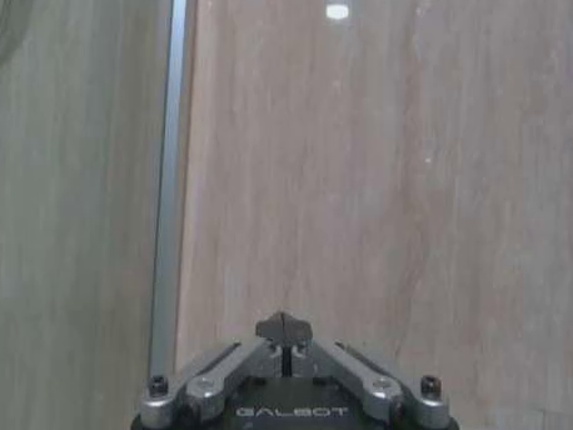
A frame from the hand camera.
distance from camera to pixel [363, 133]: 62.0cm
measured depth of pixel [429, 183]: 60.8cm
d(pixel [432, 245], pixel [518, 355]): 16.3cm
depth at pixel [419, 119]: 61.1cm
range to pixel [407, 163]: 61.2cm
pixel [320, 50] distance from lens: 63.0cm
